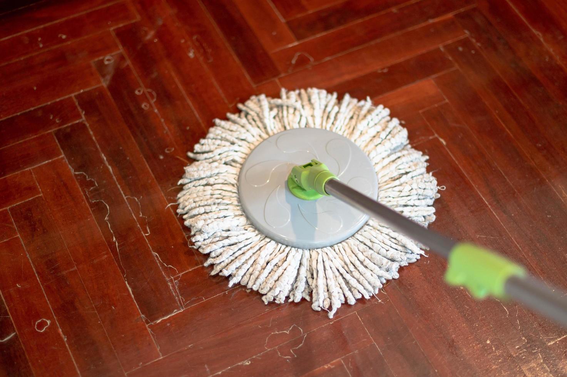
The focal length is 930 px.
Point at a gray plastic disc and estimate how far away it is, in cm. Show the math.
Location: (295, 210)
Opposite edges: (239, 192), (376, 182)
Apparent size = sqrt((376 - 239)**2 + (192 - 182)**2) = 137 px
Actual size ~ 16.0 cm
Depth = focal length * actual size / apparent size = 930 * 16.0 / 137 = 108.6 cm
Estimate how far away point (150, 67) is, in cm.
120.4
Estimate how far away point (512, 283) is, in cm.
74.6
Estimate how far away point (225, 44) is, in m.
1.23
